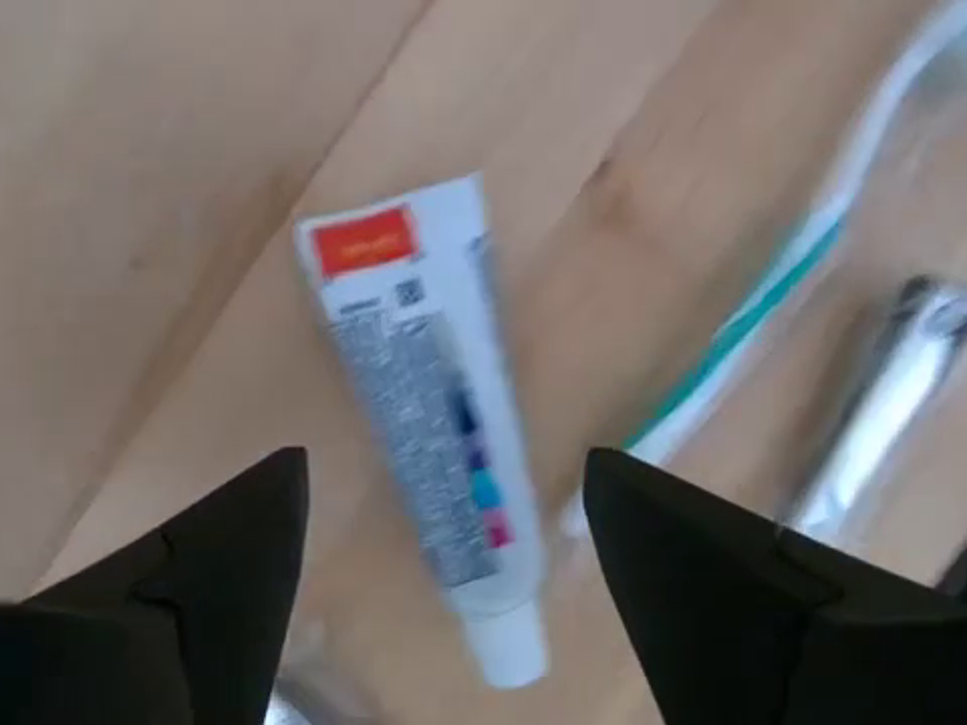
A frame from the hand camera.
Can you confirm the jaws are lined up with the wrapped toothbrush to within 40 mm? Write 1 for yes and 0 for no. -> 0
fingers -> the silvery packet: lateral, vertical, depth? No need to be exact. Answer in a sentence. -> 101 mm to the right, 5 mm up and 38 mm forward to get there.
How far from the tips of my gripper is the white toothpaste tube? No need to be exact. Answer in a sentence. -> The white toothpaste tube is 17 mm away.
